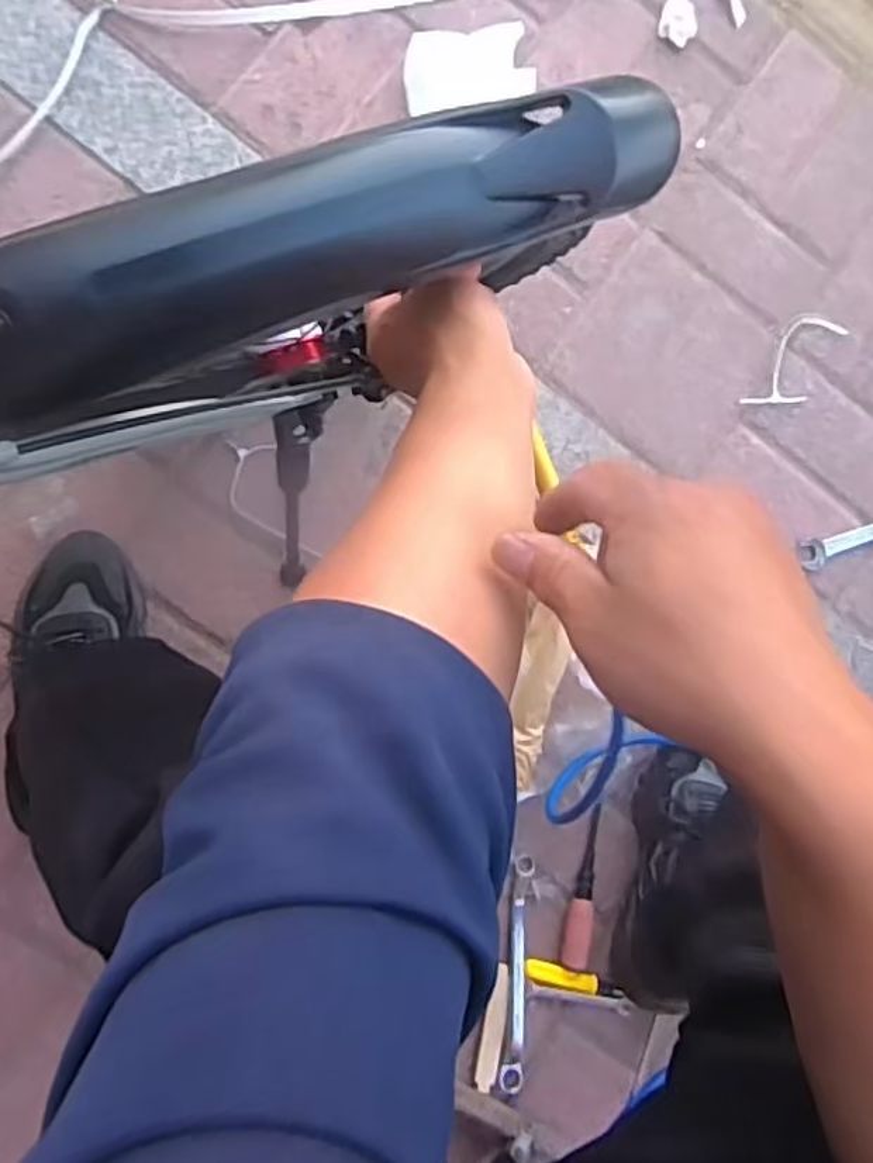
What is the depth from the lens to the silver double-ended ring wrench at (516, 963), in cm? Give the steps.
Edge pixels: (522, 855), (509, 1099)
Physical size parallel to the image plane: about 23.9 cm
Size in pixels = sqrt((522 - 509)^2 + (1099 - 855)^2) = 244 px
Focal length: about 850 px
Depth = focal length * physical size / size in pixels = 850 * 23.9 / 244 = 83.3 cm
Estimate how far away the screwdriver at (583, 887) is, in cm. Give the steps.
Edge pixels: (598, 803), (576, 972)
Physical size parallel to the image plane: about 16.9 cm
Size in pixels = sqrt((598 - 576)^2 + (972 - 803)^2) = 170 px
Depth = focal length * physical size / size in pixels = 850 * 16.9 / 170 = 84.5 cm
